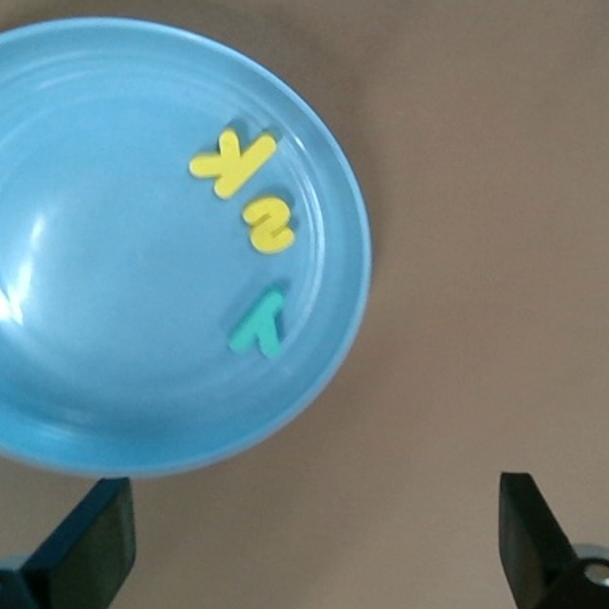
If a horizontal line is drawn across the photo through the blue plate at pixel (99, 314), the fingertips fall below it.
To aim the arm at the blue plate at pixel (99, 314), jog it 4 inches to the left and 1 inch up.
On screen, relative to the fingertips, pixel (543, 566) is lower.
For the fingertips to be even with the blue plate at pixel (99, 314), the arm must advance 4 inches.
